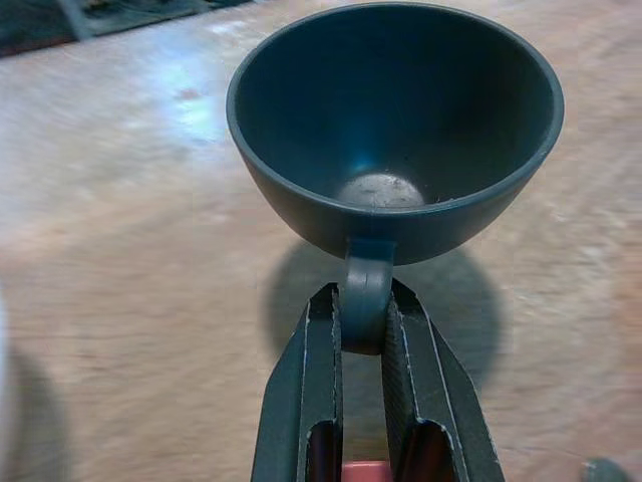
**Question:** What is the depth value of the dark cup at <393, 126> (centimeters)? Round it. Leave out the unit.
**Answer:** 16

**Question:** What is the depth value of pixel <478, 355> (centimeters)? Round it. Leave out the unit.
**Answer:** 15

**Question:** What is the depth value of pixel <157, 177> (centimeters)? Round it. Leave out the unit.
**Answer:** 22

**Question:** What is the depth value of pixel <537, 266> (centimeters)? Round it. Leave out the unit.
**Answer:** 17

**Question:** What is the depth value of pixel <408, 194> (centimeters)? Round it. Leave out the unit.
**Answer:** 16

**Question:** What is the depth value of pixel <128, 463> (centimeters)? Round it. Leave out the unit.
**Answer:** 13

